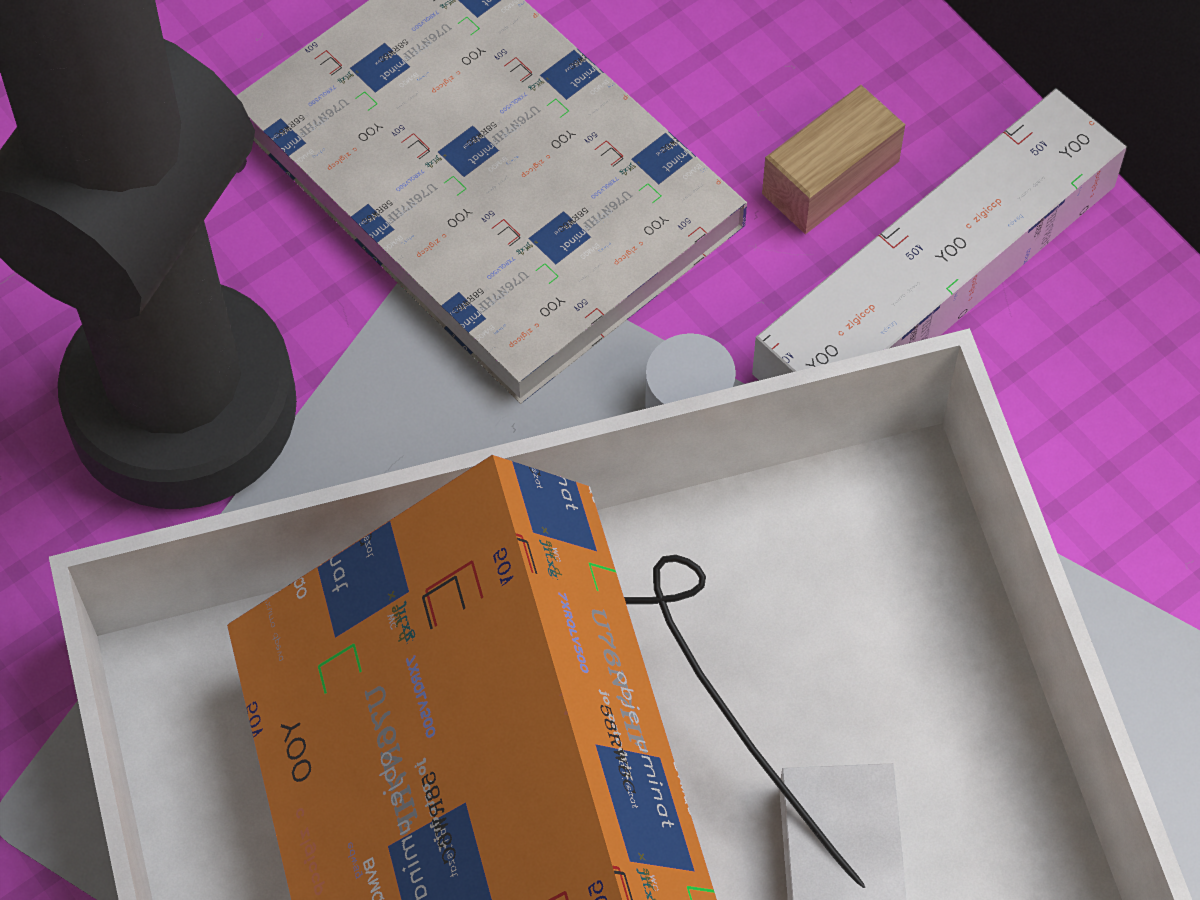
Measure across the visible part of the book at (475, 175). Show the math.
Real span ≈ 14.3 cm
Edges: (384, 269), (590, 60)
Apparent span = √((590 - 384)² + (269 - 60)²) = 293 px
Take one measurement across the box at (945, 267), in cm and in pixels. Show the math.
Real span ≈ 5.4 cm
Edges: (902, 215), (976, 304)
Apparent span = √((976 - 902)² + (304 - 215)²) = 116 px
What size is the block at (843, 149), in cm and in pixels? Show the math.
Real span ≈ 6.9 cm
Edges: (773, 204), (891, 113)
Apparent span = √((891 - 773)² + (204 - 113)²) = 149 px
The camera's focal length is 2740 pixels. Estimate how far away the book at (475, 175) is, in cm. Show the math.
Distance = focal length · real span / apparent span = 2740 · 14.3 / 293 = 133.7 cm
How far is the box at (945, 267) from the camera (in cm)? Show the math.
Distance = focal length · real span / apparent span = 2740 · 5.4 / 116 = 127.6 cm
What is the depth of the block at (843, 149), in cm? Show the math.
Distance = focal length · real span / apparent span = 2740 · 6.9 / 149 = 126.9 cm
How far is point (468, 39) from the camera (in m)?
1.308
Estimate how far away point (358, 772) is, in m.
1.076
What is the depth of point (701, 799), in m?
1.153
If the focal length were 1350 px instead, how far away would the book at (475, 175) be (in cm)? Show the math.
Distance = focal length · real span / apparent span = 1350 · 14.3 / 293 = 65.9 cm
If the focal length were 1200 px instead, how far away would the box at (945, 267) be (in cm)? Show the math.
Distance = focal length · real span / apparent span = 1200 · 5.4 / 116 = 55.9 cm
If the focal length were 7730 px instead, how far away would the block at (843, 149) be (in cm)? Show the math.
Distance = focal length · real span / apparent span = 7730 · 6.9 / 149 = 358.0 cm
